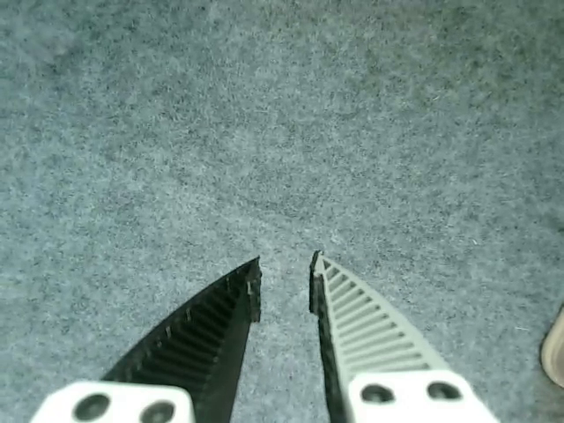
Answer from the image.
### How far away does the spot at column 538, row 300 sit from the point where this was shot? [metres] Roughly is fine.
About 0.20 m

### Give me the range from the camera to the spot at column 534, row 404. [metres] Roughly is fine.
About 0.20 m

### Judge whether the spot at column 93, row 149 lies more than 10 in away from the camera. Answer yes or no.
No

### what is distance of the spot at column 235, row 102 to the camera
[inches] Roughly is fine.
About 8 in

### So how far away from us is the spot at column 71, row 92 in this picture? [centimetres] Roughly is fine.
About 19 cm

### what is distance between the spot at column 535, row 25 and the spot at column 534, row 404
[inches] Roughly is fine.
About 7 in

